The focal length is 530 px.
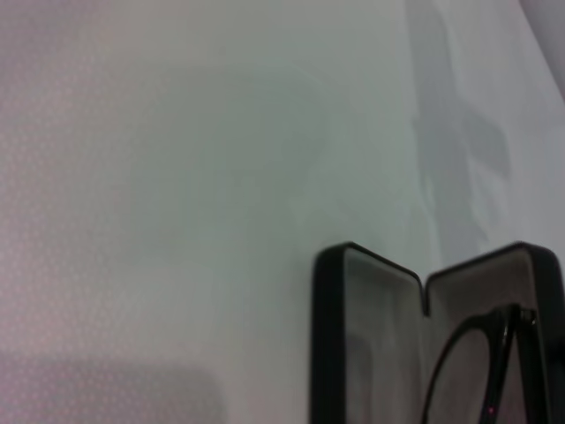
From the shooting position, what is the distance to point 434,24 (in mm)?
416

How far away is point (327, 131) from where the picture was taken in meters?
0.276

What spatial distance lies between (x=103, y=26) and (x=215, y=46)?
0.173 feet

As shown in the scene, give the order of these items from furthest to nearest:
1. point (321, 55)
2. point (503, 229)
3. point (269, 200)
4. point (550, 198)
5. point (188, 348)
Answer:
point (550, 198) → point (503, 229) → point (321, 55) → point (269, 200) → point (188, 348)

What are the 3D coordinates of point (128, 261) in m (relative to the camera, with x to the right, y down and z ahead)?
(-0.052, 0.015, 0.173)

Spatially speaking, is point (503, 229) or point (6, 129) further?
point (503, 229)

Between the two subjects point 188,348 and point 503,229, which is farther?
point 503,229

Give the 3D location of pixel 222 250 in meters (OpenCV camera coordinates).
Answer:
(-0.025, 0.014, 0.204)

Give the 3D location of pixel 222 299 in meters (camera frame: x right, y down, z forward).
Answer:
(-0.025, 0.032, 0.199)

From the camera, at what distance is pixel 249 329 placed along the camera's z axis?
8.14 inches

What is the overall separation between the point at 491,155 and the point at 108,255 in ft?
1.197

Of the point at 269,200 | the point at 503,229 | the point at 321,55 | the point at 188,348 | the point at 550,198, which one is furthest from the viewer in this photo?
the point at 550,198

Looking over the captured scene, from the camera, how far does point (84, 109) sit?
0.173 m

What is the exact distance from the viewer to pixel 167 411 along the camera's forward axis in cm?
17.3

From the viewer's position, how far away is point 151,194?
0.185 metres

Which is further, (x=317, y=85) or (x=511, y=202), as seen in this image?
(x=511, y=202)

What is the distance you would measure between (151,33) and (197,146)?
44mm

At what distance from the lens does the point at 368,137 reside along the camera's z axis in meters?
0.306

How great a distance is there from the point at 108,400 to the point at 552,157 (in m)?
0.547

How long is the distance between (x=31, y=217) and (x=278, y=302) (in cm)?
10.4

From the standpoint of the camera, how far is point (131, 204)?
17.8cm

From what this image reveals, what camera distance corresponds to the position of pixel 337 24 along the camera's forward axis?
1.008ft

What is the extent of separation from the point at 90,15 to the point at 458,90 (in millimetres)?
318
